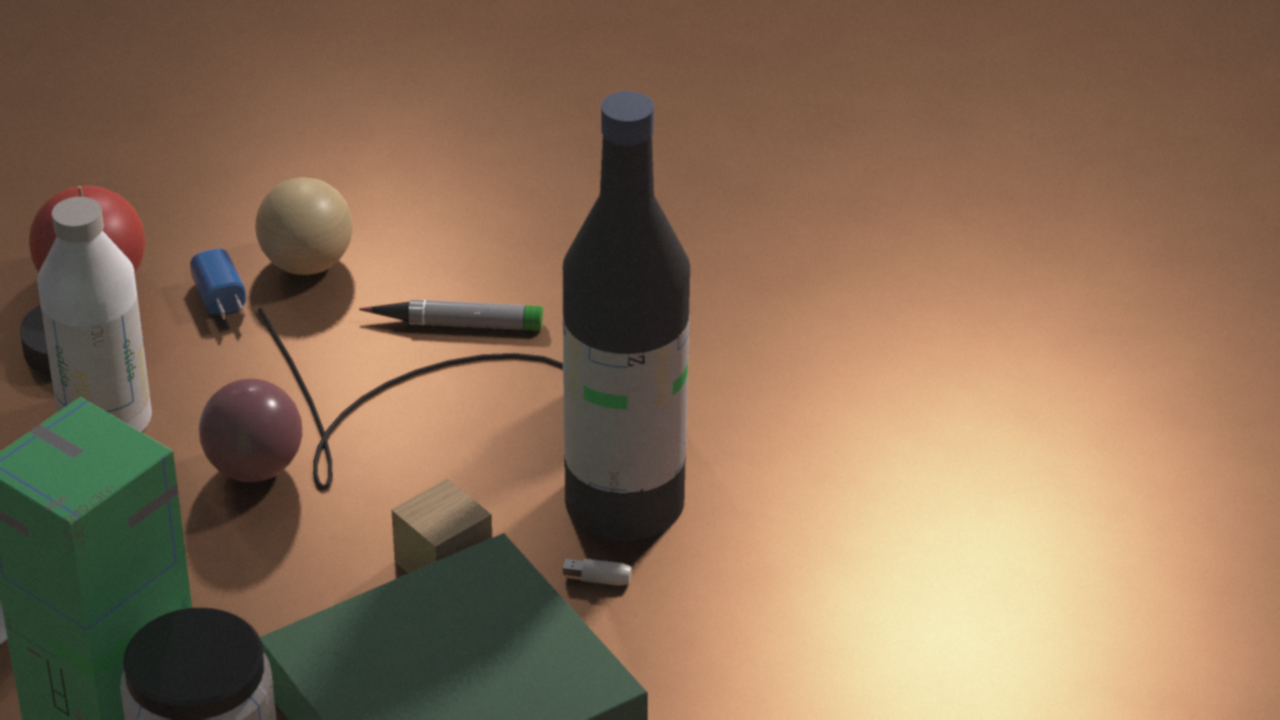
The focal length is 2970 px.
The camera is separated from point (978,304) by 2.03 m.
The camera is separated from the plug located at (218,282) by 2.00 m.
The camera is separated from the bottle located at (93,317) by 1.84 m.
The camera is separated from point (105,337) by 1.86 m.
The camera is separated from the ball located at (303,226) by 2.01 m.
